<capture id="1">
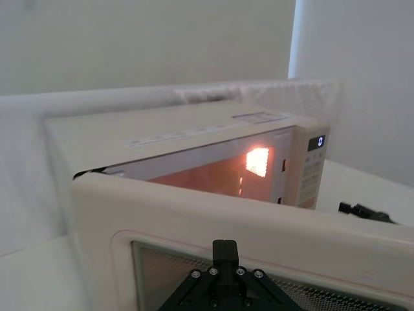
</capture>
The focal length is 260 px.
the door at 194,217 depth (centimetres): 19.1
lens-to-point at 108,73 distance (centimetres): 60.4
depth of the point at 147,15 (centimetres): 62.0
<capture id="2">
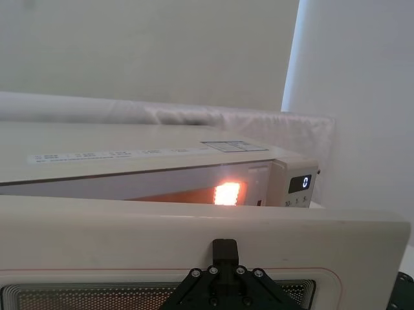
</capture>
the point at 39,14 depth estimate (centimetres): 46.8
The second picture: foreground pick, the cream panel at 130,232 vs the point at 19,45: cream panel at 130,232
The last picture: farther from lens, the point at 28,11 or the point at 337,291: point at 28,11
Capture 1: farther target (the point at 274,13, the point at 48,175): point at 274,13
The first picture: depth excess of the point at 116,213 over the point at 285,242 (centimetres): 4.1
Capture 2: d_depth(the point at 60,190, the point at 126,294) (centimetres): 3.7
